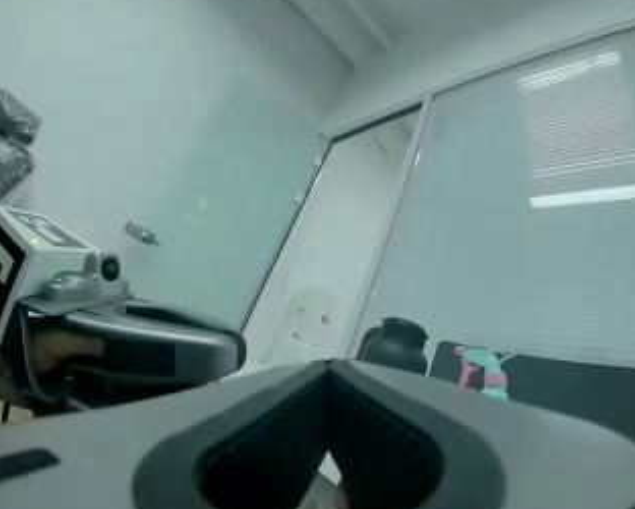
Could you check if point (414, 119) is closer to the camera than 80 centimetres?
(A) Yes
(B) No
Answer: (B)
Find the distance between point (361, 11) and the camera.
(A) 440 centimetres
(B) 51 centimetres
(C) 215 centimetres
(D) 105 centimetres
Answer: (C)
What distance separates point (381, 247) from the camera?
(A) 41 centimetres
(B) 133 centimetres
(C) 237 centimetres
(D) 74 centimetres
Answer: (B)
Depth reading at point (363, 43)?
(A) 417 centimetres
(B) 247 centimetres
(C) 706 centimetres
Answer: (B)
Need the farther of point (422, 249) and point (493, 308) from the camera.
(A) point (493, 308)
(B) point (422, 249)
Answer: (B)
